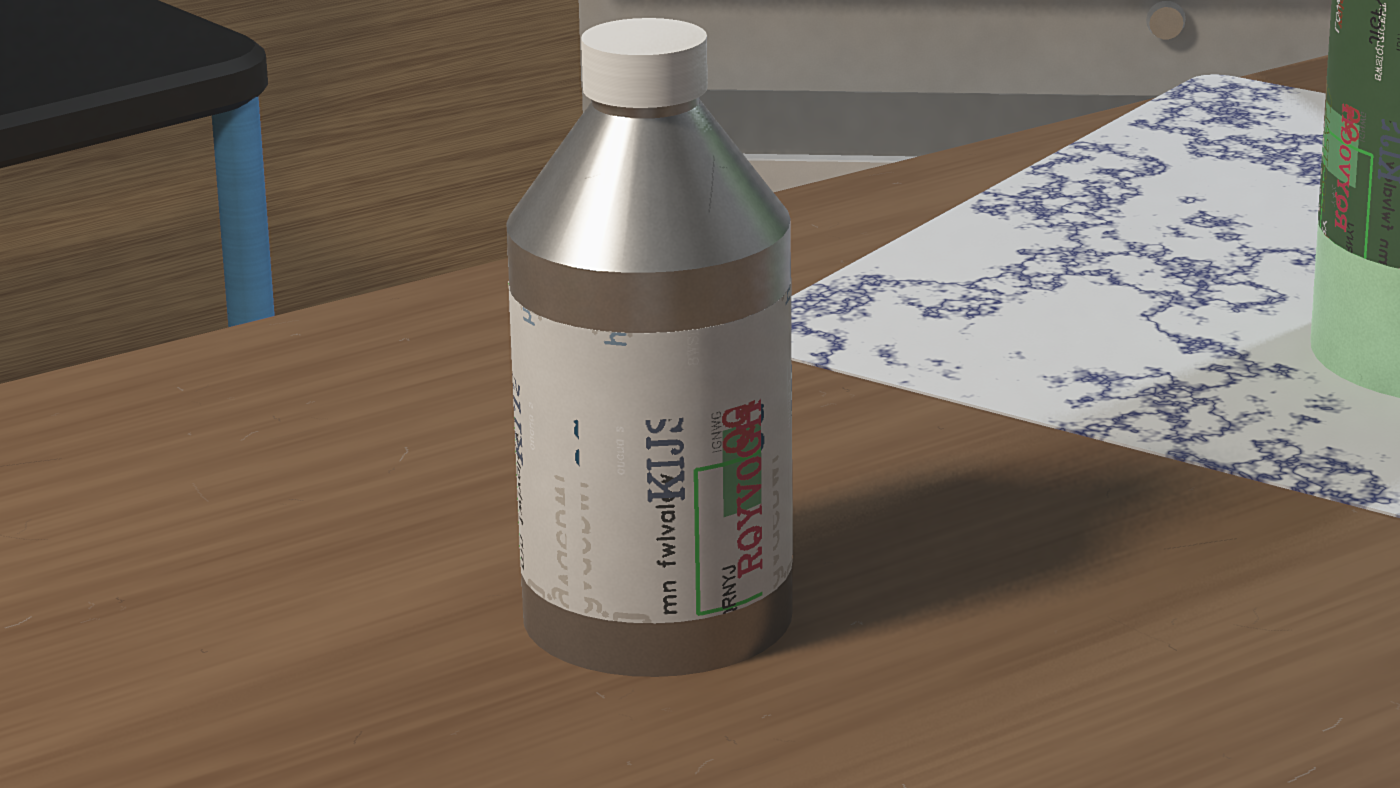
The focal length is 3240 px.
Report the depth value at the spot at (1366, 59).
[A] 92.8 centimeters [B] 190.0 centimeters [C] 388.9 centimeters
[A]
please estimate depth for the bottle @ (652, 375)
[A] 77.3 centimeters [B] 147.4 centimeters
[A]
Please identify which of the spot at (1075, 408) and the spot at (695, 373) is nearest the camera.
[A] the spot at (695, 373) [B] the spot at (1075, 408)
[A]
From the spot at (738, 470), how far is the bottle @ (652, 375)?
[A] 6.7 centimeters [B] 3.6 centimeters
[B]
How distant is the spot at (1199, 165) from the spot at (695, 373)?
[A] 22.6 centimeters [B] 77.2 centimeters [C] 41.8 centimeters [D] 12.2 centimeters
[C]
